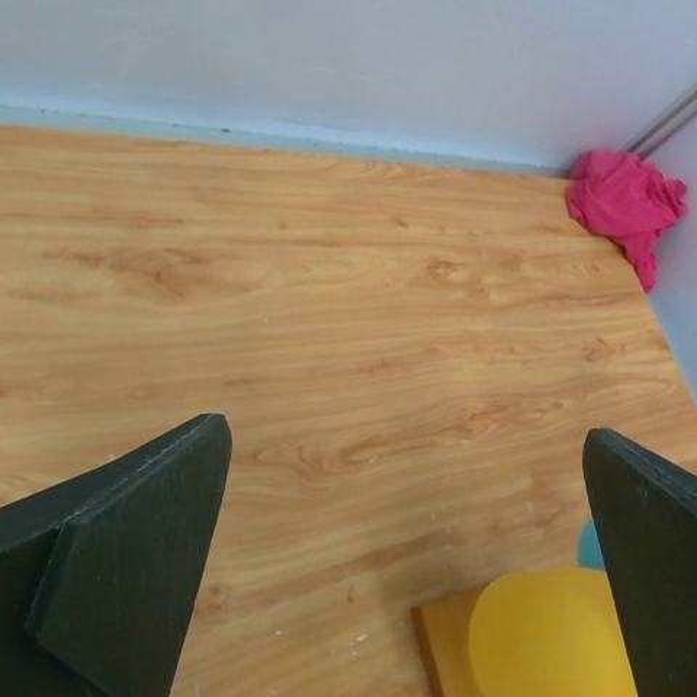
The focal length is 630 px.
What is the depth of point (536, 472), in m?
0.669
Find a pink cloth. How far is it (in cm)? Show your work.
Pixel: (623, 202)
Edge pixels: (570, 190), (663, 234)
Size in pixels = √((663 - 570)² + (234 - 190)²) = 103 px
Actual size ≈ 15.3 cm
Distance = focal length × actual size / size in pixels = 630 × 15.3 / 103 = 93.6 cm
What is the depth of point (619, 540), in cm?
12.4
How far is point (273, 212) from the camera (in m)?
0.637
